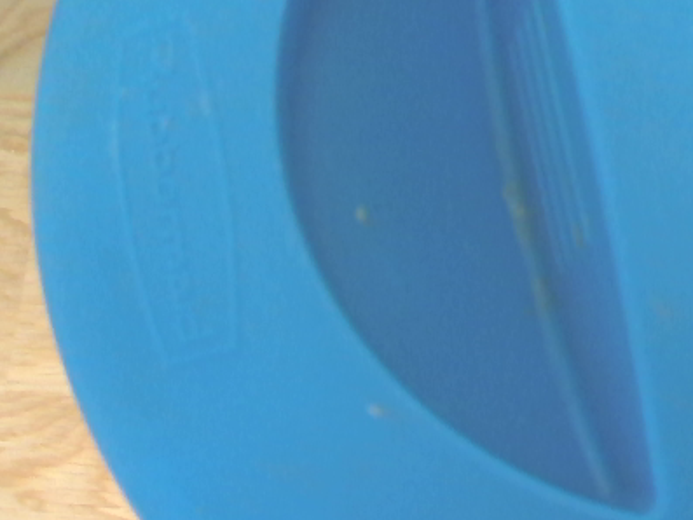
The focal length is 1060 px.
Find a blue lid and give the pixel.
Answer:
[548, 288]

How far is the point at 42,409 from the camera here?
0.341 meters

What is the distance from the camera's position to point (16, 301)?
350 millimetres

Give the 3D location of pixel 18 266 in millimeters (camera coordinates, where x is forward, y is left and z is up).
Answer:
(353, 106, -2)

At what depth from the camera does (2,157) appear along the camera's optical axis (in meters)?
0.363

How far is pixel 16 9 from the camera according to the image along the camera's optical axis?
376mm

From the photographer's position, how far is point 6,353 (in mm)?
346

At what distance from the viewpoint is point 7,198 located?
359 mm

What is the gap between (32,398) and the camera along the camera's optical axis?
342 millimetres

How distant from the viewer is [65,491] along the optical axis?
1.099 feet
